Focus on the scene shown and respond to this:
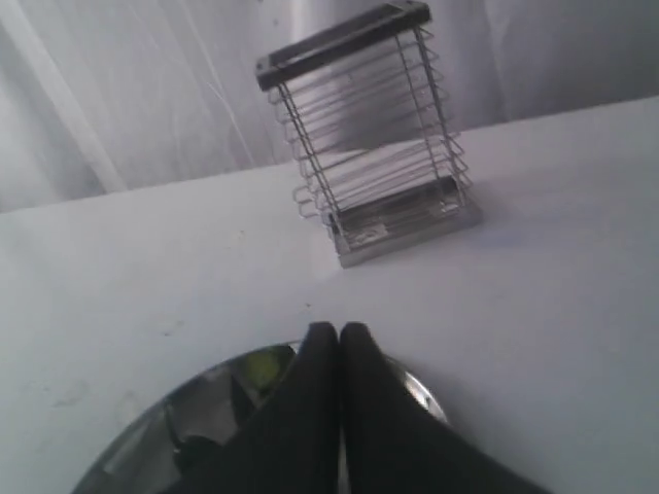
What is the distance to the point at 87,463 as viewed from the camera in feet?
1.176

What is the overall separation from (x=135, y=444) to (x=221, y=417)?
5.7 cm

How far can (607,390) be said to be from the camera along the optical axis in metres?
0.310

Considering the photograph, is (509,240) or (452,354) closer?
(452,354)

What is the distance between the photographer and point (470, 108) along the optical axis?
0.775 m

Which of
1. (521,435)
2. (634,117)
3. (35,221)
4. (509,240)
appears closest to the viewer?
(521,435)

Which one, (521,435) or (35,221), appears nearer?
(521,435)

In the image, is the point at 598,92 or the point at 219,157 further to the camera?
the point at 219,157

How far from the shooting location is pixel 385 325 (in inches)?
15.95

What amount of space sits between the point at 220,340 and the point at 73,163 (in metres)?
0.837

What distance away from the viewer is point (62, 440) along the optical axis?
1.261 ft

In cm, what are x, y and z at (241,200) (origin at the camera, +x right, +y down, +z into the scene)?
(-11.8, -3.5, 68.9)

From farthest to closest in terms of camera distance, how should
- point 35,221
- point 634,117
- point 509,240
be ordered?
point 35,221
point 634,117
point 509,240

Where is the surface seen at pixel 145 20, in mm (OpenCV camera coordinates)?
(-311, -351, 873)

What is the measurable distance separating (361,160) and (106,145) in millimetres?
605

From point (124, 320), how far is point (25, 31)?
2.398 feet

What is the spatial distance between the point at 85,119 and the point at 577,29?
2.927 ft

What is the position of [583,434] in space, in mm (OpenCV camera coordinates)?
(144, 118, 289)

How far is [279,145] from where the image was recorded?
937mm

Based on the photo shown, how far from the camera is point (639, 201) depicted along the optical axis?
462 millimetres

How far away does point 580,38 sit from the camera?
682 mm

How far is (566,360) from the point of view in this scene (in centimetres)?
33.5

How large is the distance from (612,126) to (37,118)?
3.426 ft
